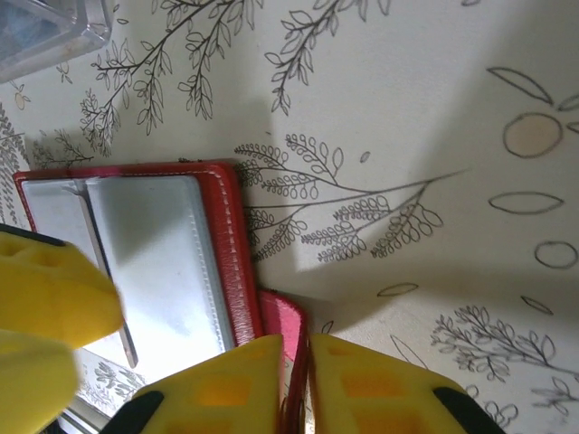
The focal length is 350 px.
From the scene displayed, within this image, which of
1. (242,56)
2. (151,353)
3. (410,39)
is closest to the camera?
(410,39)

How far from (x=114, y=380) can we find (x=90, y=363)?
27 mm

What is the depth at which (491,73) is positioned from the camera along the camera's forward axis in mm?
62

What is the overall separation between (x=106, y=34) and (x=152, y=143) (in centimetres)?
3.9

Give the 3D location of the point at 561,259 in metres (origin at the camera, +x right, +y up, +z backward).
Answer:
(0.050, -0.008, -0.065)

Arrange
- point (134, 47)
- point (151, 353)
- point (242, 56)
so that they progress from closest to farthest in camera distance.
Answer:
point (242, 56) < point (134, 47) < point (151, 353)

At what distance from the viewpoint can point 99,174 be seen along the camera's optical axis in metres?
0.138

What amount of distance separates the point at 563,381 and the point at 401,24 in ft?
0.258

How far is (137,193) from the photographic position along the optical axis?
119 millimetres

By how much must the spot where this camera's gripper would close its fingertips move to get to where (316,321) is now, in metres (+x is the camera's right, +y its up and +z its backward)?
(0.006, 0.005, -0.011)

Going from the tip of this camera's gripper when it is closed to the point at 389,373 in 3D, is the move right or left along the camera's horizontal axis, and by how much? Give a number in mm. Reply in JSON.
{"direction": "right", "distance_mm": 18}

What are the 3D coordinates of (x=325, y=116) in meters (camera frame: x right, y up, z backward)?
(0.008, 0.023, -0.083)

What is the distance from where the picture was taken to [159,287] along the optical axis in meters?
0.129

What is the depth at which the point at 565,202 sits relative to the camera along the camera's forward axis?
0.203 ft

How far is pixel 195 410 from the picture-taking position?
58 mm

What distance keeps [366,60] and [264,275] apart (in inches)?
2.66

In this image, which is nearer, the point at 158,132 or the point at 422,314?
the point at 422,314

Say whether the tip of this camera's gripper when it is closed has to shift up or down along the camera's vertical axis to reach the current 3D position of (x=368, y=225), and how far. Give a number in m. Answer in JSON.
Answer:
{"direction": "up", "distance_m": 0.033}

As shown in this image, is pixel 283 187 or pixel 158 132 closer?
pixel 283 187

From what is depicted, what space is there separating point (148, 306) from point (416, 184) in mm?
112

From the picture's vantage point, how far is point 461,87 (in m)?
0.065

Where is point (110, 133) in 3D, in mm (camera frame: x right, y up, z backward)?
(-69, 32, -134)

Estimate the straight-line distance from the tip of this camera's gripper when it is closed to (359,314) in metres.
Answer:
0.019

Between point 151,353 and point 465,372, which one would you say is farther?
point 151,353

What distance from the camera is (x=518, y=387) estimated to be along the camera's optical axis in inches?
3.01

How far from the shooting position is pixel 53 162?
168 mm
